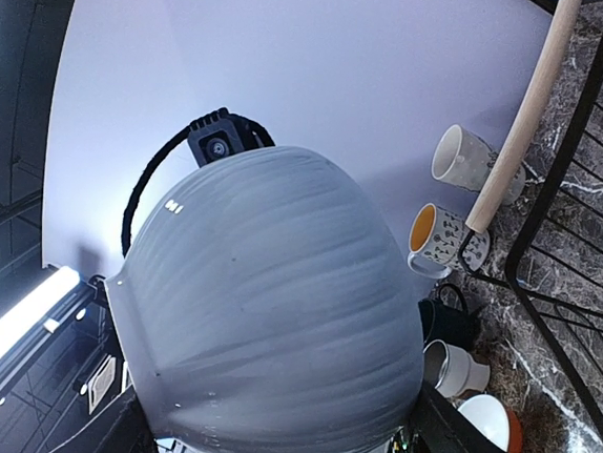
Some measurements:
1. Is the bowl at (269, 302) nearer to the camera than point (20, 311), or the other way round?
the bowl at (269, 302)
2. What distance separates point (377, 336) from the camera?
roughly 3.0 inches
3. For my depth test, please say which of point (525, 389) and point (41, 309) is the farther object.
point (41, 309)
4. What is the depth value of point (223, 156)?
roughly 8.2 inches
5. Please tell me the depth of point (486, 382) as seen from the camera.
roughly 16.5 inches
